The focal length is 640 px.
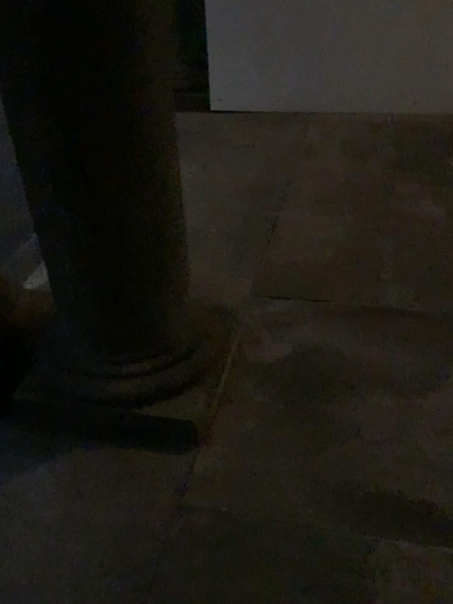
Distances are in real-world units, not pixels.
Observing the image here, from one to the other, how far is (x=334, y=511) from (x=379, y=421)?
0.36m

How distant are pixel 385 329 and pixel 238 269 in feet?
2.22

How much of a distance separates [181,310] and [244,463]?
47 cm

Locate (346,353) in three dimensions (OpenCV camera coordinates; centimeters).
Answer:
(40, 17, 212)

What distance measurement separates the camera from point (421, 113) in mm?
4010

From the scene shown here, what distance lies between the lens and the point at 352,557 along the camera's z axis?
58.7 inches

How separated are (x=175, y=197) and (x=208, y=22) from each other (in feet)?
8.94

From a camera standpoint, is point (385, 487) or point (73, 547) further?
point (385, 487)

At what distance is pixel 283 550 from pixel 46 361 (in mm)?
917

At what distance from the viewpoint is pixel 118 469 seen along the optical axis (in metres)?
1.76

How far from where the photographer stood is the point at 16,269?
8.29ft

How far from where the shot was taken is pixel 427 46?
3795mm

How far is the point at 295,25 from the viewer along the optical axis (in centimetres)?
388

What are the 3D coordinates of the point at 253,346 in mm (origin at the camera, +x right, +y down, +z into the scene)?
(91, 154, 2177)

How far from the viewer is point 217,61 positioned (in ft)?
13.5

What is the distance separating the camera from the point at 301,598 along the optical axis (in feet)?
4.62

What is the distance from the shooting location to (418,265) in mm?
2558

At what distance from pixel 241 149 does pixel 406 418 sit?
229cm

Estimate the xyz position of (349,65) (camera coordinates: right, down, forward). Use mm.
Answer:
(748, -1447, 3943)
